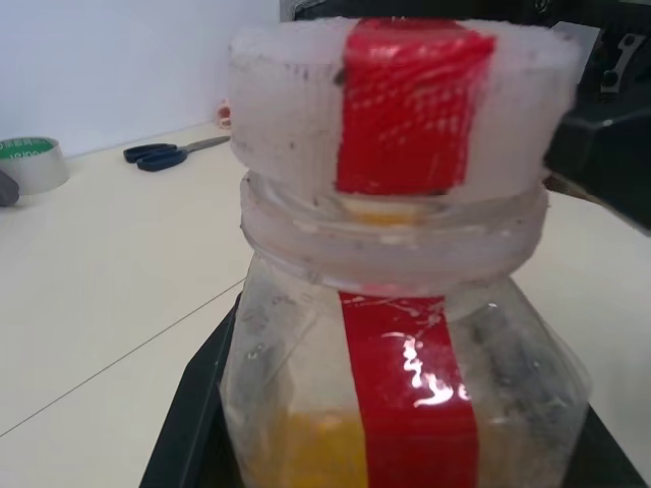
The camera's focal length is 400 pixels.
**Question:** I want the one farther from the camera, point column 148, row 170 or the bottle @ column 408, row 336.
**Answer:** point column 148, row 170

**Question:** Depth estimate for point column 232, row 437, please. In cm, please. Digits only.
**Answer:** 6.2

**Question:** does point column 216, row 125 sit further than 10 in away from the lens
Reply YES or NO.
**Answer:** YES

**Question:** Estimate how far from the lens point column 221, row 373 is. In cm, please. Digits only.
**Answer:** 6.6

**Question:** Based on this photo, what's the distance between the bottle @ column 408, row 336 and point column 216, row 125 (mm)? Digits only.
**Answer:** 781

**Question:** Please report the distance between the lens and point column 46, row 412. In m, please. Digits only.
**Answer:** 0.250

